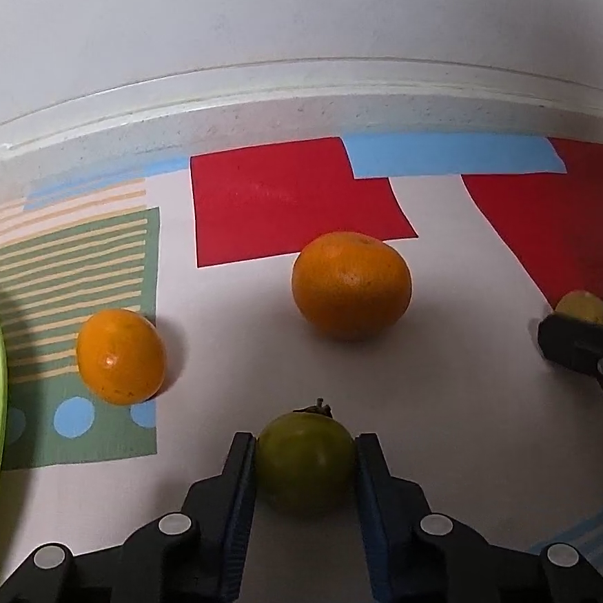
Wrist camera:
need width of the green fruit at pixel column 303, row 453
Measure in millimeters. Reply in plain English.
Answer:
The green fruit at pixel column 303, row 453 is roughly 29 millimeters across.
